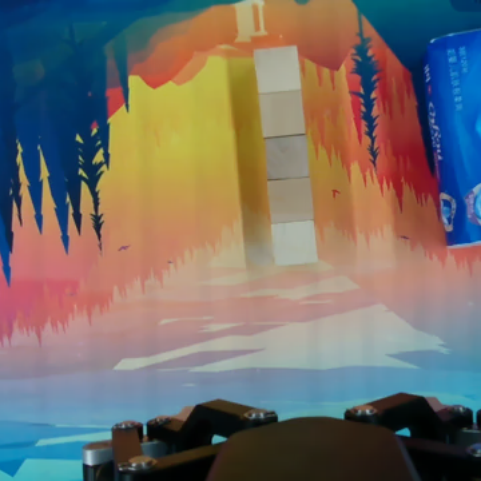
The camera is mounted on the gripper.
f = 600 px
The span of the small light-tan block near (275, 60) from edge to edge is 2.9 cm.
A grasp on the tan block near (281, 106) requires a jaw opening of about 2.8 cm.
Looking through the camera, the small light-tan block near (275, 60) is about 40.9 cm away.
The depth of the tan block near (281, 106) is 40.9 cm.
